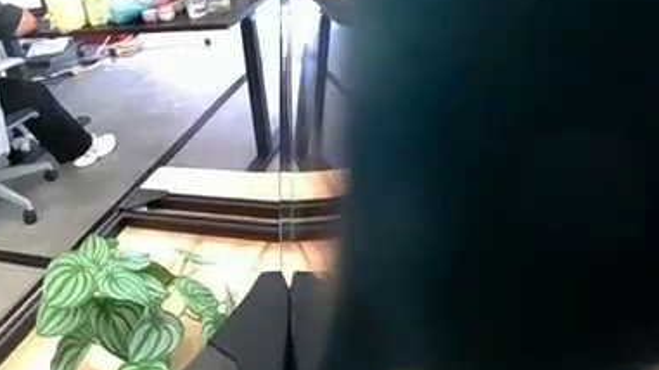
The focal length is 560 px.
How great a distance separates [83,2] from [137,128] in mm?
1091

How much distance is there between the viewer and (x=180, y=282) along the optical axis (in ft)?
1.938

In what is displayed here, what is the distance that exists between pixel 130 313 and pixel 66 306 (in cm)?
6.1

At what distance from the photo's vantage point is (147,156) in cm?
277.8

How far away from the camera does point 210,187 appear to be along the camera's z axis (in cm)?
90.0

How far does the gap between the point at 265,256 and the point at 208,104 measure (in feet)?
8.797

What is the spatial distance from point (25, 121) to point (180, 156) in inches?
28.50

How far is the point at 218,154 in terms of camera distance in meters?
2.671

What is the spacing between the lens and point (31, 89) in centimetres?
241.0

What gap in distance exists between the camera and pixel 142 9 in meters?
2.106

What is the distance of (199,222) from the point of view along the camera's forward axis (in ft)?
2.688

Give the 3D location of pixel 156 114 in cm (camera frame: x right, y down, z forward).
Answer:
(-103.3, -41.7, 325.9)

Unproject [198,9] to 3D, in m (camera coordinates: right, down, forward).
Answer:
(-0.518, -0.686, 2.172)

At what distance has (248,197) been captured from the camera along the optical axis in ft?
2.837

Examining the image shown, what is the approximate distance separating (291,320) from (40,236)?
245.7 cm

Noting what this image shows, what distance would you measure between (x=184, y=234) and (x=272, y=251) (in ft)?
0.479

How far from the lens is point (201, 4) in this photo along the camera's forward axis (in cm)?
217.7

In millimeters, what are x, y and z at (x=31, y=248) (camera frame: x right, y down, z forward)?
(-1211, 256, 2142)
